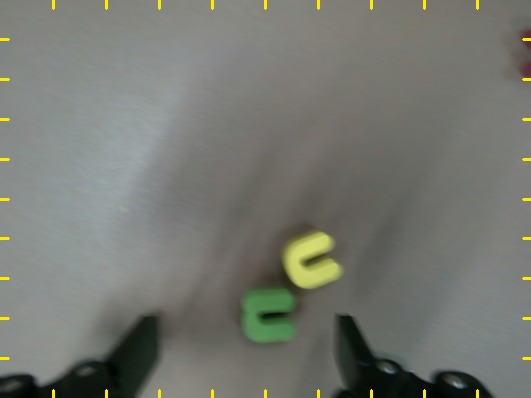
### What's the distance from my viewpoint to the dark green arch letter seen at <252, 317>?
From where the picture was taken, the dark green arch letter seen at <252, 317> is about 0.149 m away.

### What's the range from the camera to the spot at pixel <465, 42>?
In this image, the depth of the spot at pixel <465, 42> is roughly 0.160 m.

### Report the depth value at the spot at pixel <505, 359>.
In camera coordinates, the spot at pixel <505, 359> has a depth of 0.181 m.

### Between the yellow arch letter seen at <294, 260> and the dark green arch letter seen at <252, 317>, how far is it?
In the real scene, the dark green arch letter seen at <252, 317> and the yellow arch letter seen at <294, 260> are separated by 0.033 m, point to point.

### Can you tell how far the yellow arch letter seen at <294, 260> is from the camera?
Seen from the camera, the yellow arch letter seen at <294, 260> lies at a depth of 0.150 m.

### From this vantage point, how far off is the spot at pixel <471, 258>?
Measured from the camera, the spot at pixel <471, 258> is 0.172 m away.

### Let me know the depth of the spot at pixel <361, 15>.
In this image, the depth of the spot at pixel <361, 15> is roughly 0.151 m.

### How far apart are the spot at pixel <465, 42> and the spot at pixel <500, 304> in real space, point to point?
Going straight from the spot at pixel <465, 42> to the spot at pixel <500, 304> covers 0.141 m.

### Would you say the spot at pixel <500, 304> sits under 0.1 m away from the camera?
no

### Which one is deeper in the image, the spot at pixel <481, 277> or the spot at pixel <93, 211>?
Checking the spot at pixel <93, 211> against the spot at pixel <481, 277>, the farther from the camera turns out to be the spot at pixel <481, 277>.

